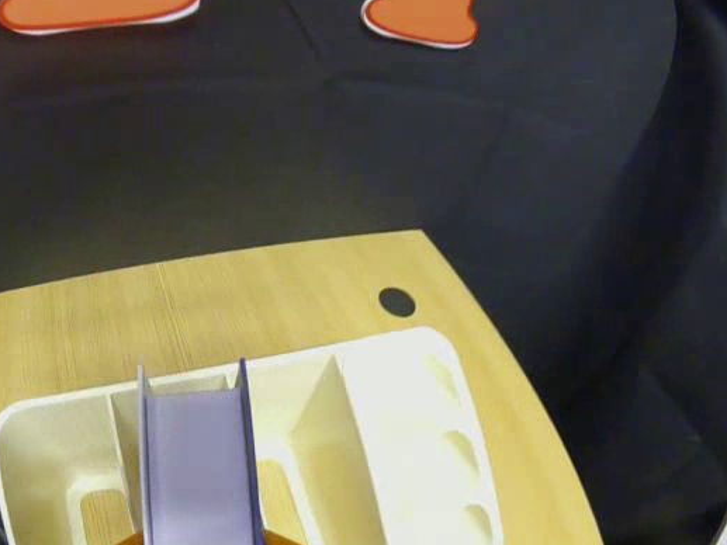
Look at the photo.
dist the spot at (68, 153) to the spot at (409, 44) (centimetres) ... 36
the spot at (423, 342) or the spot at (409, 44) in front ... spot at (423, 342)
depth difference (the spot at (357, 170) farther than the spot at (359, 406)) (centimetres) ... 25
distance camera to the spot at (68, 153) (centimetres) ... 33
the spot at (42, 305) distance from lens (centimetres) ... 45
the spot at (42, 288) depth from viewpoint (centimetres) ... 46
